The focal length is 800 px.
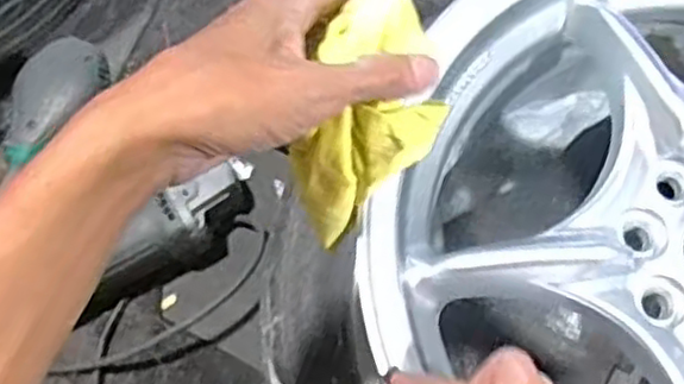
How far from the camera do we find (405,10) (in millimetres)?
363

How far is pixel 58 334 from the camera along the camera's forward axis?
1.022ft

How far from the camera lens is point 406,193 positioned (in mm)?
438

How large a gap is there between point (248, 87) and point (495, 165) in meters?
0.341

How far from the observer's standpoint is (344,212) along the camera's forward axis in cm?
41.0

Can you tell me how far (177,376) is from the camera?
0.726 m

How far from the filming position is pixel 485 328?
0.739m

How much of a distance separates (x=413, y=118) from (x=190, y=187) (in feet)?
1.211

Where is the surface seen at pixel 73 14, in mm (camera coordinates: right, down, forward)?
(-272, -181, 822)

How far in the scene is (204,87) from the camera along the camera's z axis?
30.8 cm

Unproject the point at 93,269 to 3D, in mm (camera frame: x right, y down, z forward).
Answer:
(-97, 30, 322)

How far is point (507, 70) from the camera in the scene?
49.5cm

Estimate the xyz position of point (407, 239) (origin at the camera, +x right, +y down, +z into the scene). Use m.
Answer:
(0.036, 0.025, 0.438)

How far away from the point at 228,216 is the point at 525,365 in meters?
0.438

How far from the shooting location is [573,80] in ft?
1.998
